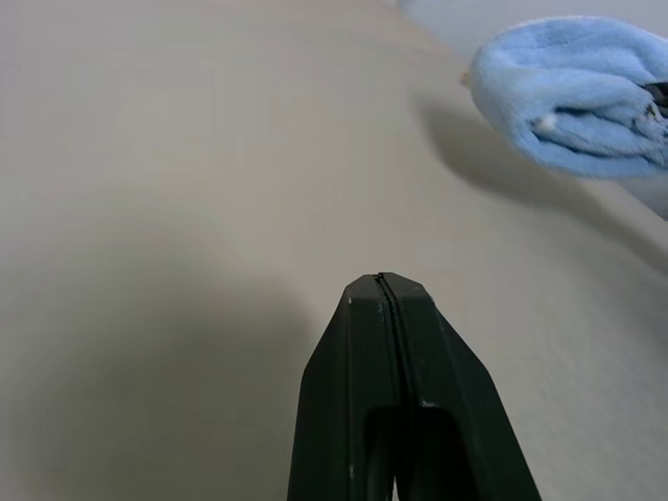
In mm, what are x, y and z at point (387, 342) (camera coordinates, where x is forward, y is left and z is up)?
(67, -9, -15)

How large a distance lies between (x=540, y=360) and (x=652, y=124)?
0.534ft

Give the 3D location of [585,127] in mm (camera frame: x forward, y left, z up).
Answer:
(247, -152, 75)

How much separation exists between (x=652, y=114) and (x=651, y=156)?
0.025 meters

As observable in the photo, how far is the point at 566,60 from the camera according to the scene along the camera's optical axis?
0.258m

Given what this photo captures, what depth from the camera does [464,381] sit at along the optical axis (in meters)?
0.062

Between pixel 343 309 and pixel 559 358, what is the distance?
0.576 feet

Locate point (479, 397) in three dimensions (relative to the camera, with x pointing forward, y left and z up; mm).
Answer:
(61, -22, -22)

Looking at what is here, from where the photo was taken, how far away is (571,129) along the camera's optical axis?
24.7 centimetres

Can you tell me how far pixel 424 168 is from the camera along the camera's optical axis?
0.284 m

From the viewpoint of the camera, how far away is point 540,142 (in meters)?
0.256

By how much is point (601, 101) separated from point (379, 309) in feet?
0.792

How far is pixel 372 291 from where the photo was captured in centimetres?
7.9

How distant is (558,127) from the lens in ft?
0.810

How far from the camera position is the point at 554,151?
0.255 metres

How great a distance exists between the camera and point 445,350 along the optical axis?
66 millimetres
